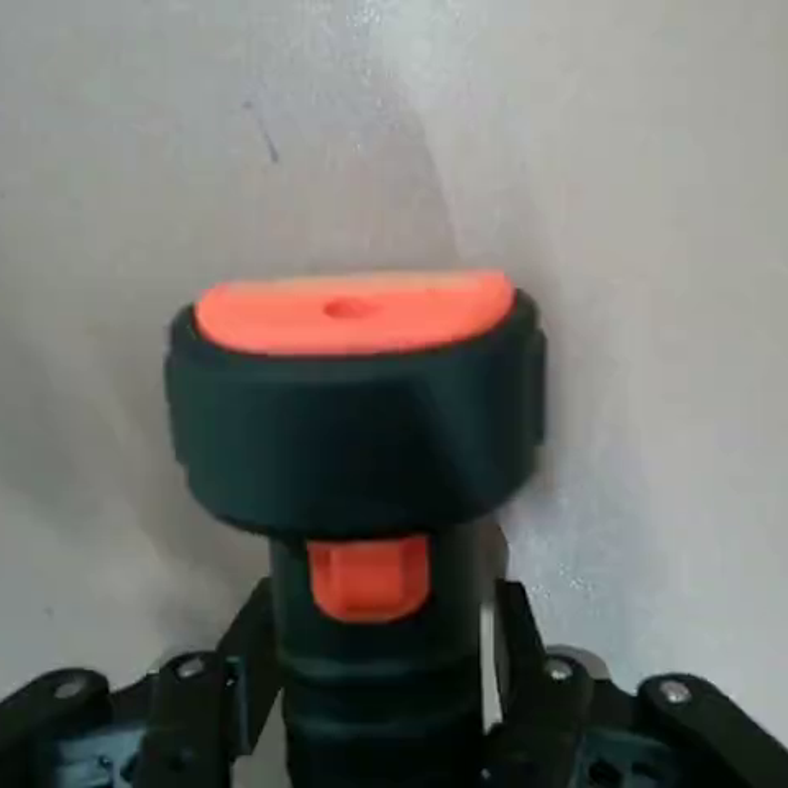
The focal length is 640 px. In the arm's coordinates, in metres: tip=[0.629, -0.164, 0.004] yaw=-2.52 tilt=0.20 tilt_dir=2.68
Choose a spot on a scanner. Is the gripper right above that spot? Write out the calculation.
Scanner: pixel (357, 435)
Going straight down, the gripper lands at: (394, 602)
Error right in the image ≈ -0.005 m
Error up in the image ≈ 0.065 m
Image right, in the arm's axes = (cos(yaw), sin(yaw)) = (cos(-2.52), sin(-2.52)) = (-0.813, -0.582)
Image up, in the arm's axes = (-sin(yaw), cos(yaw)) = (0.582, -0.813)
Move = error right × image right + error up × image up = -0.005 × (-0.813, -0.582) + 0.065 × (0.582, -0.813) = (0.042, -0.050) m
Goal = tip + move = (0.629, -0.164) + (0.042, -0.050) = (0.671, -0.214) m
Distance to move = √(0.042² + (-0.050)²) = 0.065 m
Lined up (within 0.02 m)? 0.065 ≥ 0.02, so no
